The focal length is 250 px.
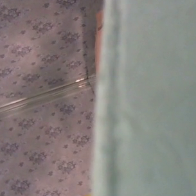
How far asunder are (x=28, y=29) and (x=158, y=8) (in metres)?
0.453

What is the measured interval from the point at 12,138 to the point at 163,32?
65.7 cm

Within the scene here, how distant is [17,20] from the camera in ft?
1.876

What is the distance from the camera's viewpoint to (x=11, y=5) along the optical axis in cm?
53.9

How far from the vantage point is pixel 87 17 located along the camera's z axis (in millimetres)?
593

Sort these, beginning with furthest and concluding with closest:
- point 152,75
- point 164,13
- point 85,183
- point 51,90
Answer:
point 51,90 → point 85,183 → point 164,13 → point 152,75

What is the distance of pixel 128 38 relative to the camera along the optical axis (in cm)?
20.8

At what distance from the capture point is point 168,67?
0.185 metres

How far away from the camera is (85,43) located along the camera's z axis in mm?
688

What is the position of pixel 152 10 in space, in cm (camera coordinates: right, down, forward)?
(4.6, -7.5, 21.1)

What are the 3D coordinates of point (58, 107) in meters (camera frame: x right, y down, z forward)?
(-0.125, 0.031, 0.813)

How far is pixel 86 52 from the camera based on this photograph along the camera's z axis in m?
0.730

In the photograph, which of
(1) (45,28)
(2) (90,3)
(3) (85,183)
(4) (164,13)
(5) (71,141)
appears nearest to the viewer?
(4) (164,13)

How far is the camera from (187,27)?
195mm

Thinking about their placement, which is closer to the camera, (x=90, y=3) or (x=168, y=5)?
(x=168, y=5)

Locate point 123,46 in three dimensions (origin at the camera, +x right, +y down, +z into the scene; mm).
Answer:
(21, -42, 207)

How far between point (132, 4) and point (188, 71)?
0.084 metres

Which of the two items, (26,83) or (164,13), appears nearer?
(164,13)

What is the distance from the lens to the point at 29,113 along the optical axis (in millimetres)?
801

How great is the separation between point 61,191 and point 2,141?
0.230 meters

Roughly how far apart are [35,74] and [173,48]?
1.974 feet

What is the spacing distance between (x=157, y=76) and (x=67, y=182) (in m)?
0.580

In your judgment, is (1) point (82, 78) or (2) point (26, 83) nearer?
(2) point (26, 83)
